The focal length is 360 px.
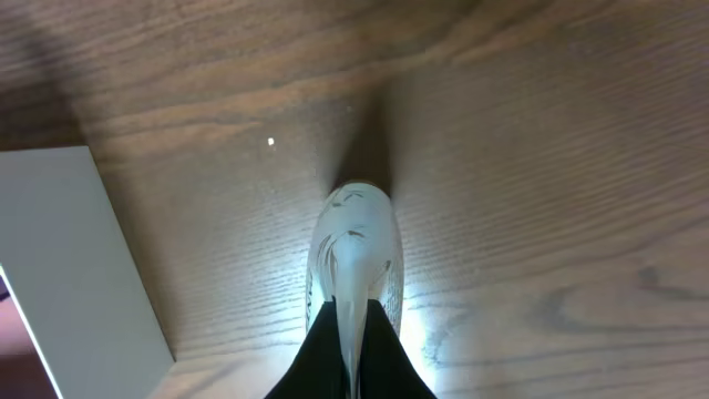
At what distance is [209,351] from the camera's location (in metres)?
0.295

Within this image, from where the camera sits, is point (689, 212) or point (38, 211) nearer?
point (38, 211)

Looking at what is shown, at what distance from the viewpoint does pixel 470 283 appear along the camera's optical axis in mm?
272

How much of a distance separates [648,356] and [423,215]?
210mm

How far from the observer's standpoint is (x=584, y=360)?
28.0 centimetres

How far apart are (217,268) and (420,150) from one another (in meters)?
0.179

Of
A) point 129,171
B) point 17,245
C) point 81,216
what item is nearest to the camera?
point 17,245

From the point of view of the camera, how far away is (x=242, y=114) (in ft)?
0.837

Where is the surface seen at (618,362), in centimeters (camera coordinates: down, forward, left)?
(13.0, 27.9, -21.0)

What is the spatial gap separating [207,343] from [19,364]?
0.542 feet

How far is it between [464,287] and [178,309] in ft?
0.745

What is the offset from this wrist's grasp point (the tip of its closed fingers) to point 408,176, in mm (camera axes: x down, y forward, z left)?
(-50, 163, -41)

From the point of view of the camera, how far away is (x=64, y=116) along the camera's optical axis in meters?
0.261

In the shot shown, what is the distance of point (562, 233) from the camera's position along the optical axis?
0.856 ft

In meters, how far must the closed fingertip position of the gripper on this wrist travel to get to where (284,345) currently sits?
0.220

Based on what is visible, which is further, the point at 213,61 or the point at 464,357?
the point at 464,357

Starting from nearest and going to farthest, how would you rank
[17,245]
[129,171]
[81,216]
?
[17,245]
[81,216]
[129,171]

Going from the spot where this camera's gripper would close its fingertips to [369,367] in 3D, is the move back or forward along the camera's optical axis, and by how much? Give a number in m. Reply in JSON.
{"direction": "back", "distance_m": 0.033}

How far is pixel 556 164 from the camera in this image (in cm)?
25.1

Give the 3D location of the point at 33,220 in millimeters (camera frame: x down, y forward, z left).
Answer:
(13, 208, 186)

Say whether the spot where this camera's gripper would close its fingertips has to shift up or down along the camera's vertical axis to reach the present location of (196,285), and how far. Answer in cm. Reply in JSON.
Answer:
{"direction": "down", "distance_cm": 3.4}

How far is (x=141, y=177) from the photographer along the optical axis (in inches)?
10.55

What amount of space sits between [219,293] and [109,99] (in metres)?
0.165

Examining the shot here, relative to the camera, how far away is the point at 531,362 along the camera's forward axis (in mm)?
283

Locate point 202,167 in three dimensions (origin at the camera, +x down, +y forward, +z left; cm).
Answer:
(-2.2, 26.4, 11.0)

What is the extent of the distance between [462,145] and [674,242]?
0.171 meters

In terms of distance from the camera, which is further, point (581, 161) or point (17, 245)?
point (581, 161)
